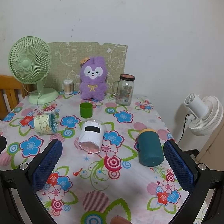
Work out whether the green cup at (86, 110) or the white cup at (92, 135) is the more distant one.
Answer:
The green cup
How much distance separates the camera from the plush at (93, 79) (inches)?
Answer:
~22.3 inches
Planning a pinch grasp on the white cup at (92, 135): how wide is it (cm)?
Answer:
~6.4 centimeters
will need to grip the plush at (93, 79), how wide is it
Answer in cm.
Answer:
~13.1 centimeters
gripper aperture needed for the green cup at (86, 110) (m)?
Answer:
~0.050 meters
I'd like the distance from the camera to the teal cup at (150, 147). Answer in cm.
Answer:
~29.8 centimeters
